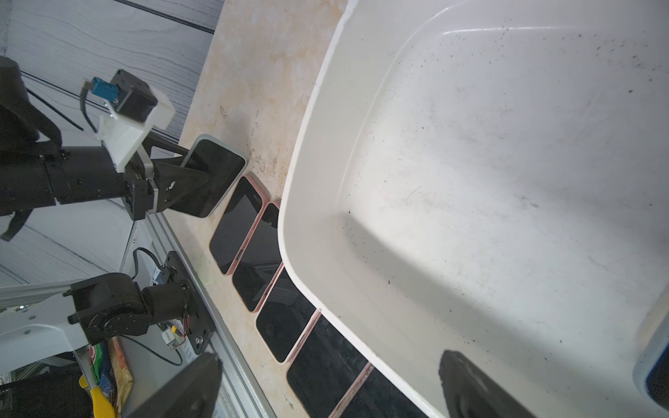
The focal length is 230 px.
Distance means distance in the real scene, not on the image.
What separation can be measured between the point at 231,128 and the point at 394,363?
40.2 cm

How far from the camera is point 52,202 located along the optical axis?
251 millimetres

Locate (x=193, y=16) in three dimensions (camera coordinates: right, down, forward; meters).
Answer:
(-0.265, -0.365, 0.453)

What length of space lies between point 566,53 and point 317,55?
0.809 feet

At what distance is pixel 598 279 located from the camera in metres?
0.16

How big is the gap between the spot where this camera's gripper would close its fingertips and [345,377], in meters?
0.20

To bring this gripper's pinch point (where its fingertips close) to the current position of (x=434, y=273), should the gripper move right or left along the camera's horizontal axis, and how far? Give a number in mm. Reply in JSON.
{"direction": "right", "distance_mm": 95}

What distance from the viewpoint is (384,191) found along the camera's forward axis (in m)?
0.24

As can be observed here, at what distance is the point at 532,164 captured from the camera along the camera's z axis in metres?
0.18

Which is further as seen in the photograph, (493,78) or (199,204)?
(199,204)

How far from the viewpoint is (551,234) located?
172 mm

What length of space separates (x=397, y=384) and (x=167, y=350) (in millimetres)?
531

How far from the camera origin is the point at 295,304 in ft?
0.99

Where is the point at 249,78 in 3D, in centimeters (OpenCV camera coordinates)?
(-13.2, -21.4, 38.3)

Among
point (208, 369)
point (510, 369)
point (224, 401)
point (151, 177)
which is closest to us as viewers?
point (208, 369)

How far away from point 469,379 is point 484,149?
7.10 inches

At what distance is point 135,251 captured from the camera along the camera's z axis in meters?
0.58

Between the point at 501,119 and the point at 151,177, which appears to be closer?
the point at 501,119

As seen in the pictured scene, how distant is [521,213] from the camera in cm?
18.3

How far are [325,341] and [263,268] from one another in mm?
130

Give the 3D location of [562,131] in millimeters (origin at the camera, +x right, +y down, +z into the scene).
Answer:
(169, -59, 170)

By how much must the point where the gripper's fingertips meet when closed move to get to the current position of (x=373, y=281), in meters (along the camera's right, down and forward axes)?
(0.043, 0.009, 0.143)

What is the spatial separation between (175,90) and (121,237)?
393 millimetres

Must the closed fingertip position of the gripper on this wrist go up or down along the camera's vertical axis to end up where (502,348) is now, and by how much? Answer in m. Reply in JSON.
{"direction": "down", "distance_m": 0.045}

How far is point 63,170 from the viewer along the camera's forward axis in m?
0.24

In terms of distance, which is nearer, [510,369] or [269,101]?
[510,369]

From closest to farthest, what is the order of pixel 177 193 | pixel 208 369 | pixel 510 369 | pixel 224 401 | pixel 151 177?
pixel 208 369 < pixel 510 369 < pixel 151 177 < pixel 177 193 < pixel 224 401
